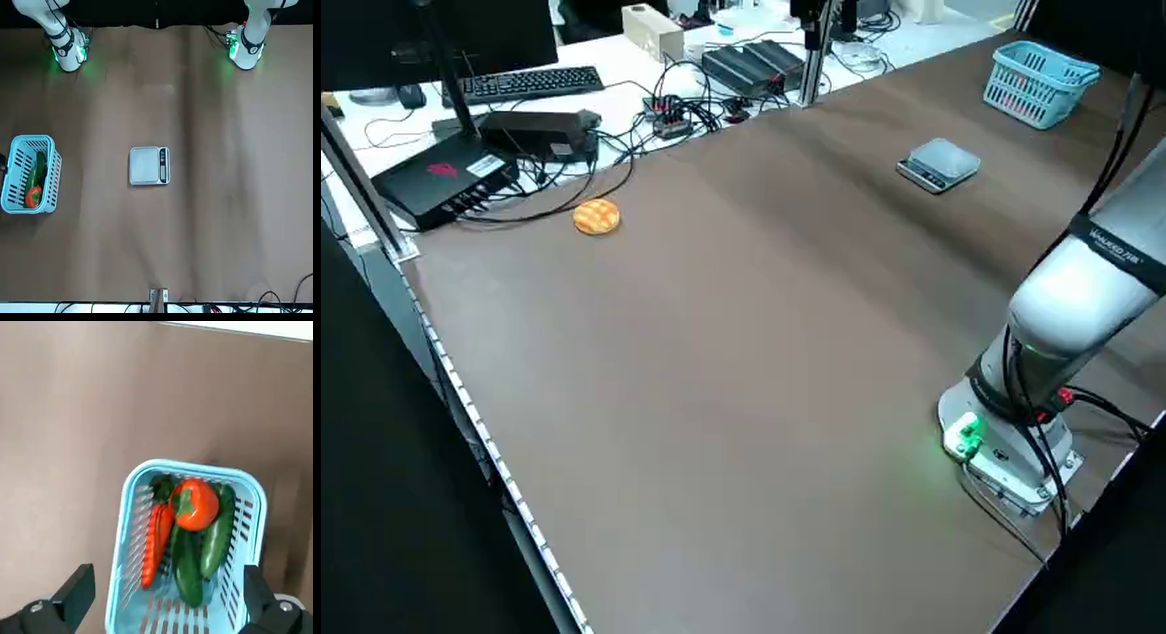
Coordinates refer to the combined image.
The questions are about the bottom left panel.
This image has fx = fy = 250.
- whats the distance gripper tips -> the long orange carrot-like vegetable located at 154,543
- 32.0 centimetres
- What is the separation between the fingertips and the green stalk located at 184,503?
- 27.0 centimetres
